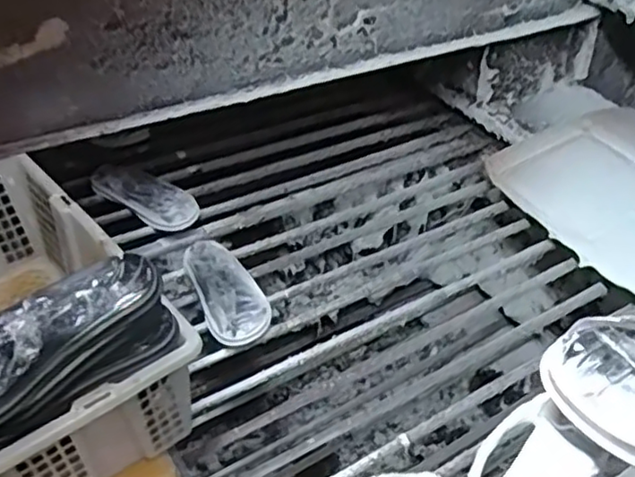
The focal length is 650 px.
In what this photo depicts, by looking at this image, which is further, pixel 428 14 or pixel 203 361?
pixel 428 14

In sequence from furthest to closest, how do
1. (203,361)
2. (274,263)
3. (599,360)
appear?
1. (274,263)
2. (203,361)
3. (599,360)

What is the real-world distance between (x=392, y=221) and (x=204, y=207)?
14.39 inches

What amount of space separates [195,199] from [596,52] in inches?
39.90

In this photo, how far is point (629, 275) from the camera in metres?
1.042

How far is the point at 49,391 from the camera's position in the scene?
0.590 m

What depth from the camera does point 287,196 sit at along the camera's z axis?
4.192 feet

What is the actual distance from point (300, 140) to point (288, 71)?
0.296m

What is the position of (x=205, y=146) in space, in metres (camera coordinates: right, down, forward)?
(-0.229, -0.188, 1.414)

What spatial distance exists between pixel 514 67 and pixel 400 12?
359 millimetres

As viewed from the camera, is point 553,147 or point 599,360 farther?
point 553,147

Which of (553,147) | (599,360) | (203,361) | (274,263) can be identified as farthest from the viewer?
(553,147)

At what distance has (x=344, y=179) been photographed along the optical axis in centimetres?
133.9

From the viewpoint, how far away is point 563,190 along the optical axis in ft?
3.829

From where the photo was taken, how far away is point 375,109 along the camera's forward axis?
4.979ft

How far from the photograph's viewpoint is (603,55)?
1.564 metres

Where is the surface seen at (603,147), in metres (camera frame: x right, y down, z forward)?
(0.568, -0.182, 1.266)

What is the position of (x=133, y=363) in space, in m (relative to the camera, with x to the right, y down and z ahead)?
(-0.177, 0.122, 0.646)

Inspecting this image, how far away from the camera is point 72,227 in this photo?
0.901m

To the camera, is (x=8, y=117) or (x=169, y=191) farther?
(x=169, y=191)

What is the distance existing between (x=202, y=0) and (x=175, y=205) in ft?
1.133

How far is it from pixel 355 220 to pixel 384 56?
0.308 meters

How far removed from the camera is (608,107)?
1401 mm
